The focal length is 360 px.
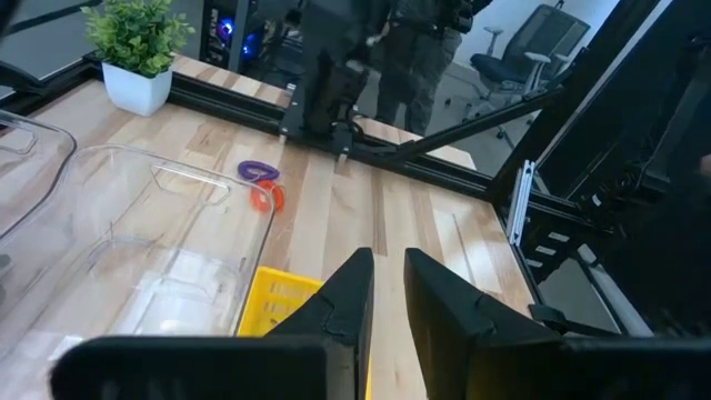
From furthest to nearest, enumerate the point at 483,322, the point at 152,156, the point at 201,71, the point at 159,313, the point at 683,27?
the point at 683,27 > the point at 201,71 > the point at 152,156 > the point at 159,313 > the point at 483,322

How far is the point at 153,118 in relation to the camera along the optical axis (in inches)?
21.23

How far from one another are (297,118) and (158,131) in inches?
8.62

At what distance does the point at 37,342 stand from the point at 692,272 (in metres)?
2.44

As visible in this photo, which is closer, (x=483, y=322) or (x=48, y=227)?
(x=483, y=322)

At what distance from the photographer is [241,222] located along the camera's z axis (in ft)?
1.46

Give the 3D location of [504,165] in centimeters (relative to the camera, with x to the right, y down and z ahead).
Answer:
(27.3, -7.2, 66.6)

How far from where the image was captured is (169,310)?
1.088 ft

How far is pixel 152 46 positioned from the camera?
47.0 cm

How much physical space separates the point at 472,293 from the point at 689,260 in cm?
240.2

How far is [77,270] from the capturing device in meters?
0.33

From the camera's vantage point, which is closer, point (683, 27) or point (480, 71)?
point (683, 27)

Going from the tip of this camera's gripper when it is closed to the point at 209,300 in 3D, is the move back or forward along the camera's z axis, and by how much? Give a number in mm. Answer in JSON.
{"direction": "forward", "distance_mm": 243}

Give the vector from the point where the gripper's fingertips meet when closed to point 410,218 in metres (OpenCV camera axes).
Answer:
(0.073, 0.004, 0.461)

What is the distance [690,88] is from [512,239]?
420mm

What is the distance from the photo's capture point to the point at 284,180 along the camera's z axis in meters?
0.53

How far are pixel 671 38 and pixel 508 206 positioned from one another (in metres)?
2.45

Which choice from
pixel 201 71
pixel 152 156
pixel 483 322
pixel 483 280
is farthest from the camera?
pixel 201 71

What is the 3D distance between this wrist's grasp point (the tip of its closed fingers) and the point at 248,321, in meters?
0.24

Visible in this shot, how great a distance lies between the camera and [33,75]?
47.3cm

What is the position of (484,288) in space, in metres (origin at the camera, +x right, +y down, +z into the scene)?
(0.179, 0.120, 0.507)

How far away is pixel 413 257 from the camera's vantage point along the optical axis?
0.10 metres

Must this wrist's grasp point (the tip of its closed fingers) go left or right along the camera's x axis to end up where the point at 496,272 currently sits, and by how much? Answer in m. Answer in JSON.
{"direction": "right", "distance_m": 0.198}

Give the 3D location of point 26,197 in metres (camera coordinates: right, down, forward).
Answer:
(-0.344, -0.007, 0.368)

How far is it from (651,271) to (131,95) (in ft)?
8.19

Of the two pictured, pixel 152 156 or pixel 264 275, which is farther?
pixel 152 156

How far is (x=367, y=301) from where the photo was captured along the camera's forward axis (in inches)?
2.92
